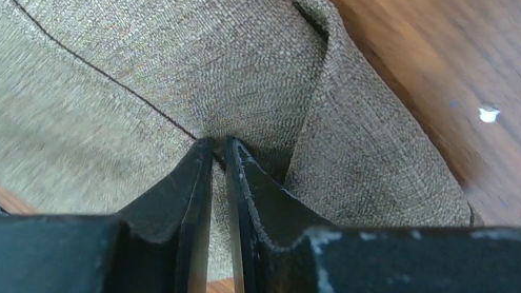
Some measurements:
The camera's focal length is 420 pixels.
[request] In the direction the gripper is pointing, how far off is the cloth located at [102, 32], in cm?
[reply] 1.6 centimeters
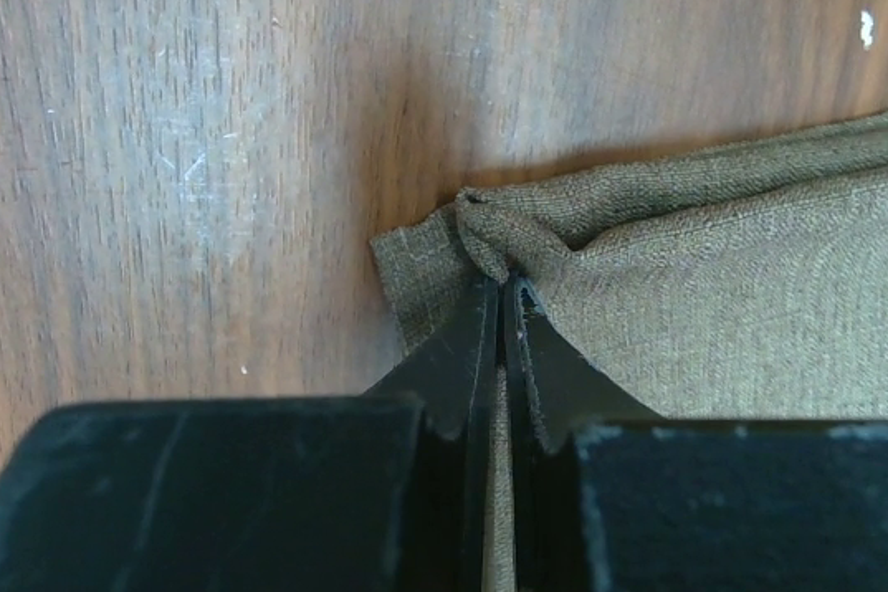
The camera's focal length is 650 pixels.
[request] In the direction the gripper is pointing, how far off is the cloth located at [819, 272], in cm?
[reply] 1.6 centimeters
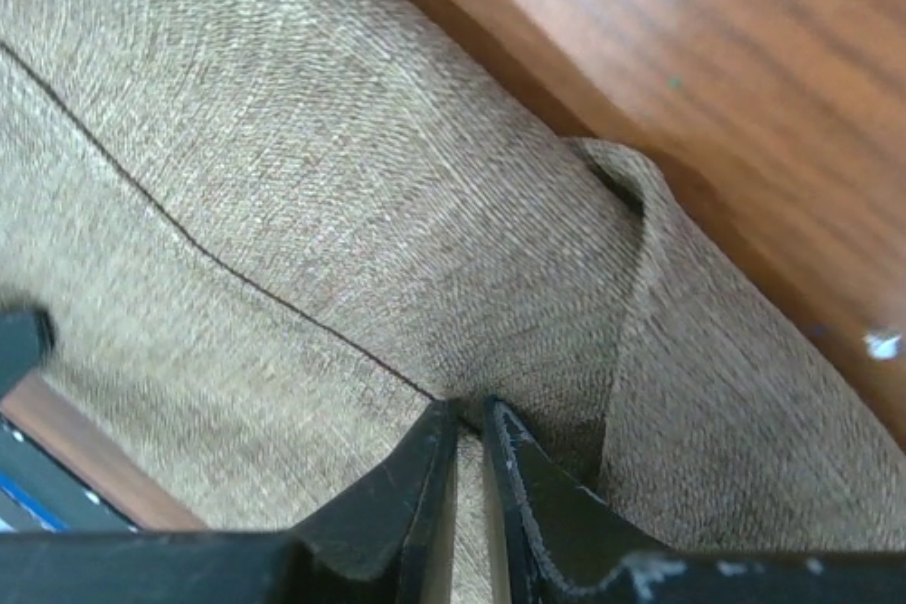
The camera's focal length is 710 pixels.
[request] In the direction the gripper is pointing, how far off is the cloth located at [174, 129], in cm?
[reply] 3.3 centimeters
